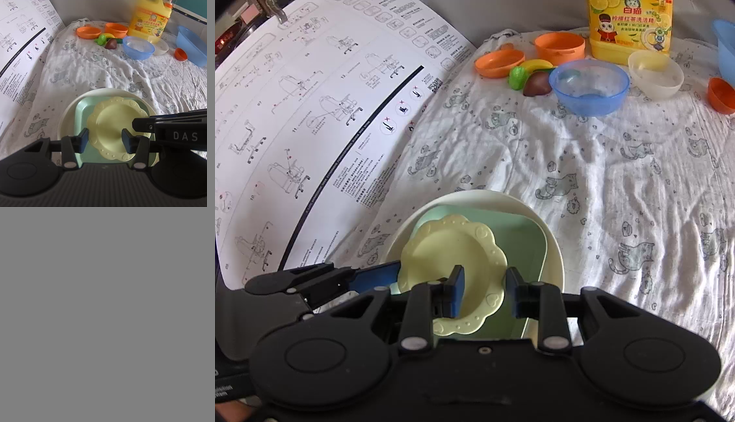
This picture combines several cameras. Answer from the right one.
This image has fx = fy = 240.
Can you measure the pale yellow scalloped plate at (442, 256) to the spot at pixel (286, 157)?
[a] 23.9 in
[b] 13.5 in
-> b
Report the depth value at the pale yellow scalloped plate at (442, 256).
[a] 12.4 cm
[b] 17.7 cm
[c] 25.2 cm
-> b
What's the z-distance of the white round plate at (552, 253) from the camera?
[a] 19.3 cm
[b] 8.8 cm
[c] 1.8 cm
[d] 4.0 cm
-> a
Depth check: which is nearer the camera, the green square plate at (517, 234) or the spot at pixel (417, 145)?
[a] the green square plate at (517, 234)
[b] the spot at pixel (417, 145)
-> a
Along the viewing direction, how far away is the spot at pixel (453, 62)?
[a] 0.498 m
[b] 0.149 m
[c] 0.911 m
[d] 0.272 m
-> a
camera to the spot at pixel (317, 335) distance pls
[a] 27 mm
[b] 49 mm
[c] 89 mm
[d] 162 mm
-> b
